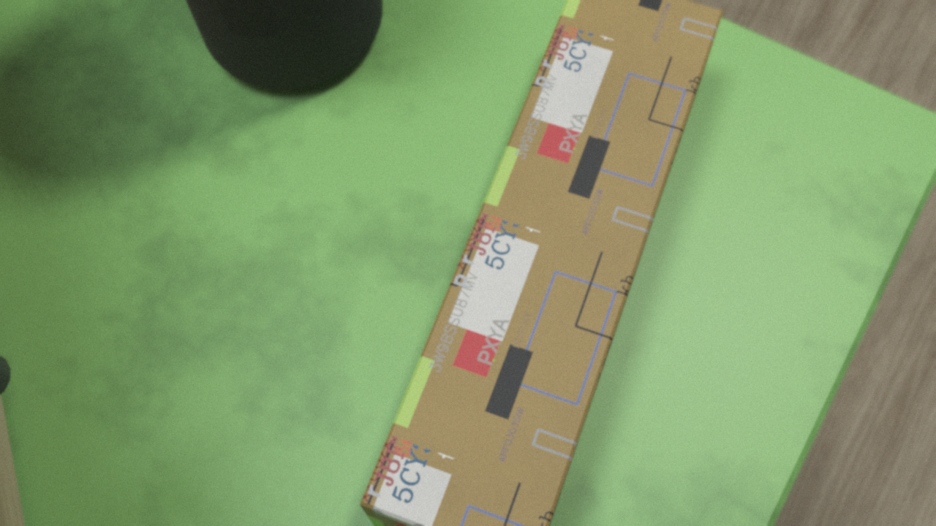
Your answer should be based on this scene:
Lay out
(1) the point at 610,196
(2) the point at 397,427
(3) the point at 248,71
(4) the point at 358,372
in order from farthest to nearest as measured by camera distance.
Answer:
(3) the point at 248,71
(4) the point at 358,372
(1) the point at 610,196
(2) the point at 397,427

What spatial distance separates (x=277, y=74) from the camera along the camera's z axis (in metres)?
0.34

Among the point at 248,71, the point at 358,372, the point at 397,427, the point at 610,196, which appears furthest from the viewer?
the point at 248,71

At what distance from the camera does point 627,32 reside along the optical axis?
1.024ft

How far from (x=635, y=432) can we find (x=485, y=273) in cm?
6.6

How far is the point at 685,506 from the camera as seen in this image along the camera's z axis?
0.29 m

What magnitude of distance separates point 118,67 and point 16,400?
11.7 centimetres

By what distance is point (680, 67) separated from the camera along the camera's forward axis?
307mm

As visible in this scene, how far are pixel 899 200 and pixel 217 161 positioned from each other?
21.7cm

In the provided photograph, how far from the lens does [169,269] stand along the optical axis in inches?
12.85

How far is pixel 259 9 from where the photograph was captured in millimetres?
305

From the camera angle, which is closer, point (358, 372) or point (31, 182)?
point (358, 372)

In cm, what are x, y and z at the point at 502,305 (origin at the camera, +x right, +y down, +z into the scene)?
(0.9, 1.1, 28.0)

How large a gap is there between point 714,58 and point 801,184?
2.07 inches

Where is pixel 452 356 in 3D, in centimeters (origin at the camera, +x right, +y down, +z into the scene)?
(-0.4, 2.4, 27.4)

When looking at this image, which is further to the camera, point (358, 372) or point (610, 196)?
point (358, 372)

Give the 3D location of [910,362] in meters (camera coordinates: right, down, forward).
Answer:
(0.457, 0.103, 1.089)

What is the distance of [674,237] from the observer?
1.071 ft

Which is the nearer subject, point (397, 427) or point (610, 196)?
point (397, 427)

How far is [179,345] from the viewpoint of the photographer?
0.32 meters

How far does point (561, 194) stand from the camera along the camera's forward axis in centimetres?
29.2

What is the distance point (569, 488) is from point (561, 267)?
0.210ft

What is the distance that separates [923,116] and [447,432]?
0.630 ft
